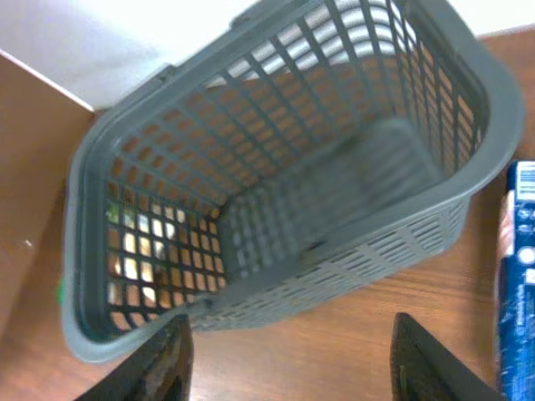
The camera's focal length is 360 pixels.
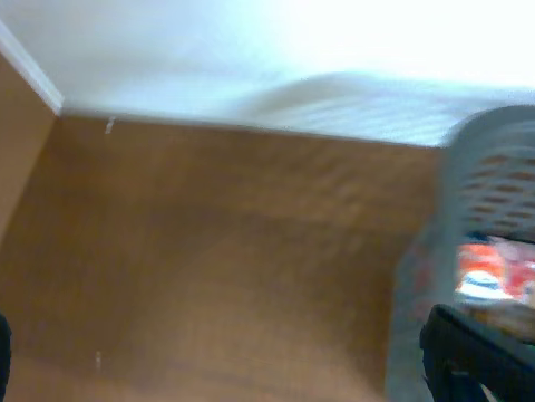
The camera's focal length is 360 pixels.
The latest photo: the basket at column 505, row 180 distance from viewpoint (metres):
0.366
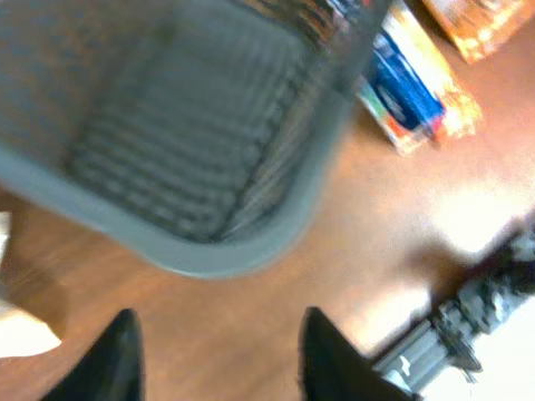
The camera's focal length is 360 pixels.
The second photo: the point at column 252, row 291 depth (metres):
0.511
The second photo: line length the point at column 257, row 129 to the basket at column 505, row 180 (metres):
0.365
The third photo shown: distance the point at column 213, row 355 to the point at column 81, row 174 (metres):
0.285
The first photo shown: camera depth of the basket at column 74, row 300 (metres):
0.368
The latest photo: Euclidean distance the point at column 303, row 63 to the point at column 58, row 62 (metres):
0.357
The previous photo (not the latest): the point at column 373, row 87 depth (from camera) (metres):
0.494
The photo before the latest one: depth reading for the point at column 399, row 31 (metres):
0.410
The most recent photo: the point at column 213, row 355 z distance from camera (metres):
0.448
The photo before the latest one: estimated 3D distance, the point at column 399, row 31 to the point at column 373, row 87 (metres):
0.092
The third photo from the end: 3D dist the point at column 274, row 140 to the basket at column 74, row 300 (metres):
0.340
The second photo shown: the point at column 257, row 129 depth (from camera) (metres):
0.615
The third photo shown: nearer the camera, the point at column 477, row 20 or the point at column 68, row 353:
point at column 68, row 353
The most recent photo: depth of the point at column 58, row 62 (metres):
0.489
